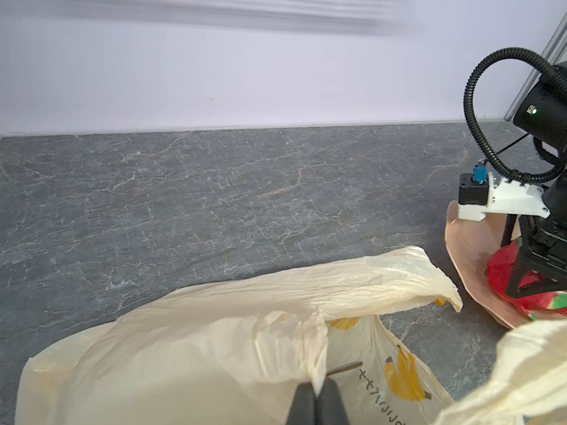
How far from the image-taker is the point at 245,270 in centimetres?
41.8

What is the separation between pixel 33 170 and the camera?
52.3 cm

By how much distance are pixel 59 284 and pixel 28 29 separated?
376 mm

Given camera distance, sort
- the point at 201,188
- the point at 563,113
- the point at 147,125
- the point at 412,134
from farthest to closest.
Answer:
the point at 412,134, the point at 147,125, the point at 201,188, the point at 563,113

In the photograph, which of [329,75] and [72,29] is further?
[329,75]

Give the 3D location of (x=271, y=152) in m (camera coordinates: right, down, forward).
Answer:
(-0.020, -0.106, 0.601)

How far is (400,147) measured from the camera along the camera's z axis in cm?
64.8

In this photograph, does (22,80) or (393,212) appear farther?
(22,80)

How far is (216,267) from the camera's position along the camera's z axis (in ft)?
1.375

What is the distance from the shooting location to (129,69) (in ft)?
1.866

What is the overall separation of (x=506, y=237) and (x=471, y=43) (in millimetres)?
470

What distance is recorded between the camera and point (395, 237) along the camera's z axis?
0.474 meters

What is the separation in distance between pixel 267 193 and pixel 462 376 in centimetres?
36.5

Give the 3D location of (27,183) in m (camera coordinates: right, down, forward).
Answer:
(-0.384, -0.039, 0.503)

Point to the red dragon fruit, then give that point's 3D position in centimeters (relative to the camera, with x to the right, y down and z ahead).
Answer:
(539,298), at (31.5, 9.8, 34.6)

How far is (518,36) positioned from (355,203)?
22.17 inches

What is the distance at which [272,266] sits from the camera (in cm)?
42.4

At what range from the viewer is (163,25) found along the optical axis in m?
0.539
